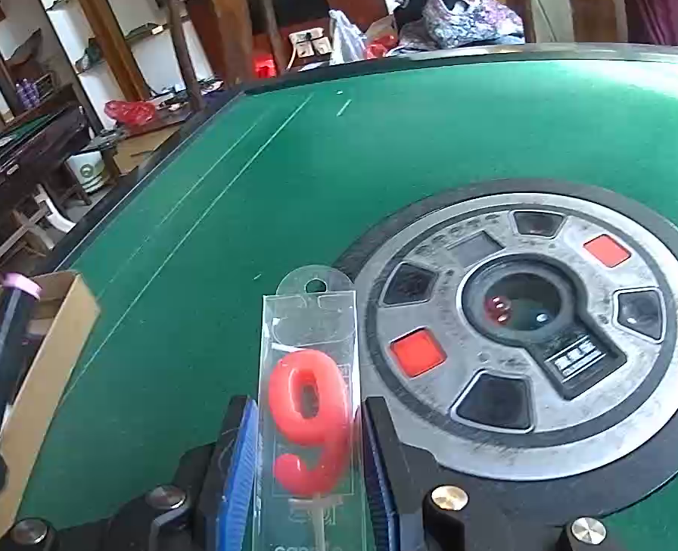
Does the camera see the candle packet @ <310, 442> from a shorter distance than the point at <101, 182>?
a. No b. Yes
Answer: b.
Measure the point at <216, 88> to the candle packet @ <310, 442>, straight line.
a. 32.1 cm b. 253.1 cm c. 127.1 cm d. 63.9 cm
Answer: b.
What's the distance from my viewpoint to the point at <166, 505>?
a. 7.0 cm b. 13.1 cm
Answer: a.
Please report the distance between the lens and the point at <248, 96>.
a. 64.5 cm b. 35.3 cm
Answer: a.
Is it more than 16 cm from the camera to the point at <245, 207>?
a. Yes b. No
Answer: a.
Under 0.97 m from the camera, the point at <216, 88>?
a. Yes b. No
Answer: b.
